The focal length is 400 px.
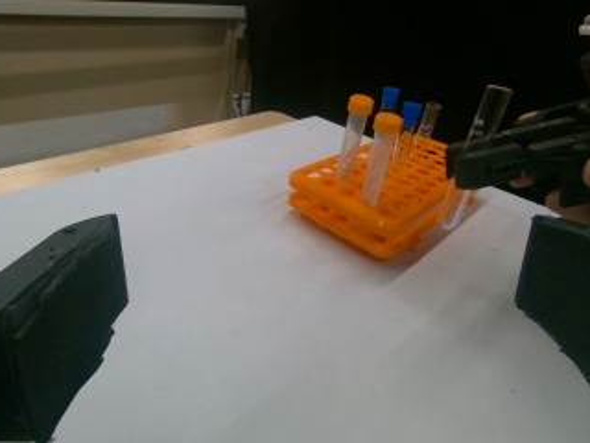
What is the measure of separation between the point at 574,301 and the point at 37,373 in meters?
0.10

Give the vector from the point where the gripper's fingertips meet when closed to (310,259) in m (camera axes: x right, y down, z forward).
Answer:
(0.009, 0.028, 0.251)

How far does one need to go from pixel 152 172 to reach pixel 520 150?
369 millimetres

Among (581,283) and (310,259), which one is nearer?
(581,283)

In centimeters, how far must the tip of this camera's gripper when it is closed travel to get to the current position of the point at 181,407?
16.9

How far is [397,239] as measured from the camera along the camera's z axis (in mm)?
358

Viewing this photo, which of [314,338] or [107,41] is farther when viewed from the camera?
[107,41]

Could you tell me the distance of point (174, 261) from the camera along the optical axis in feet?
1.10

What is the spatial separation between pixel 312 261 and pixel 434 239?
0.14 meters

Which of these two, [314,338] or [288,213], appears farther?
[288,213]

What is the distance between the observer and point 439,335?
307mm

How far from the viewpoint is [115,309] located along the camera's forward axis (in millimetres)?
82

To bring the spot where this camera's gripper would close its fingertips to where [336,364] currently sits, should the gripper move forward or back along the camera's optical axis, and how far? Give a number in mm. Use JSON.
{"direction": "forward", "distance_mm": 157}

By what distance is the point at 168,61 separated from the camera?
163.4cm

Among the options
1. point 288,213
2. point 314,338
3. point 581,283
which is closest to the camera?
point 581,283

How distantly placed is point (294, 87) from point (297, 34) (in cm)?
18.5

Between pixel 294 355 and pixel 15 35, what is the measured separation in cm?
146.9

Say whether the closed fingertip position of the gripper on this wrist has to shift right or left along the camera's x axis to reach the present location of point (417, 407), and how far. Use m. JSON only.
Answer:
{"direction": "right", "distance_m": 0.071}

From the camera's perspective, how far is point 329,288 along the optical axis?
0.33 metres

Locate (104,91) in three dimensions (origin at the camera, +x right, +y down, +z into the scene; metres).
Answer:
(-0.739, -0.504, 1.506)

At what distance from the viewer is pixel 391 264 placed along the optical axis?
0.37 meters

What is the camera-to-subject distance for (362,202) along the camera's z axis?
363 millimetres

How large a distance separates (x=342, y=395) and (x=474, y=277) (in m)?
0.19

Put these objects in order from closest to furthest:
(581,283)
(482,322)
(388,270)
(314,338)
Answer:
(581,283), (314,338), (482,322), (388,270)

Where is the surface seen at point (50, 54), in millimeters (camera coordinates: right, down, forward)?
(-834, -570, 1314)

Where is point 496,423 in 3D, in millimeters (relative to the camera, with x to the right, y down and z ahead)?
(124, 124, 250)

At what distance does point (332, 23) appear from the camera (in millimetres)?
1353
